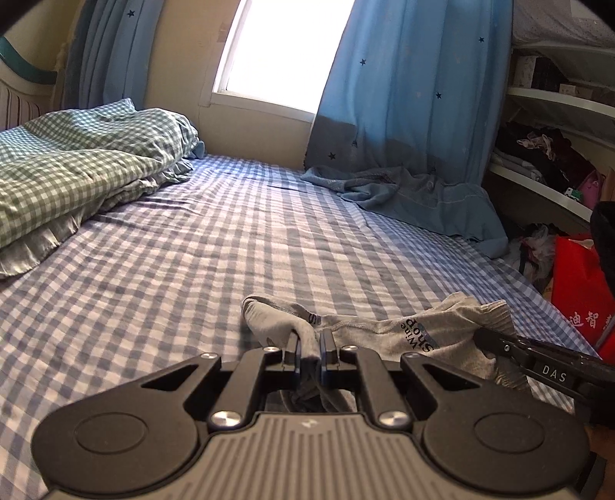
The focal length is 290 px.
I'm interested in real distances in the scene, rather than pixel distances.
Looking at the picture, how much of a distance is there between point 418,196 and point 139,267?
1.165 meters

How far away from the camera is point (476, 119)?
1.173 meters

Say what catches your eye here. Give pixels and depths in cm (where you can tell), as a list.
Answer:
- red bag (580, 292)
- rumpled green checked quilt (77, 165): 39.7 cm
- bed (162, 246): 45.0 cm

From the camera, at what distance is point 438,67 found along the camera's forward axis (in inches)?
42.70

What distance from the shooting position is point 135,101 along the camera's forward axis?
0.939 m

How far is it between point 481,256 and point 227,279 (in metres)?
0.907

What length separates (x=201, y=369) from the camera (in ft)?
0.264

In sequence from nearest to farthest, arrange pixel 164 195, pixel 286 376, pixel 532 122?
pixel 286 376
pixel 164 195
pixel 532 122

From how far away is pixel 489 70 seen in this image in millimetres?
1014

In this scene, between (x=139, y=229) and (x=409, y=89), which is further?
(x=409, y=89)

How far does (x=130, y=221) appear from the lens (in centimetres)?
48.8

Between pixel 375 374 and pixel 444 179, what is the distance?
1.555 meters

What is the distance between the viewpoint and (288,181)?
3.456ft

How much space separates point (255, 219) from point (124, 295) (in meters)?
0.380

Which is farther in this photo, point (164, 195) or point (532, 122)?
point (532, 122)

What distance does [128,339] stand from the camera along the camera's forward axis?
26.7 centimetres

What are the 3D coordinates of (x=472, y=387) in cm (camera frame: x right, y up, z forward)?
(4.9, -3.6, 7.0)

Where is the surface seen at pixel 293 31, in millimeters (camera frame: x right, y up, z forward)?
(-82, 1120, 1014)
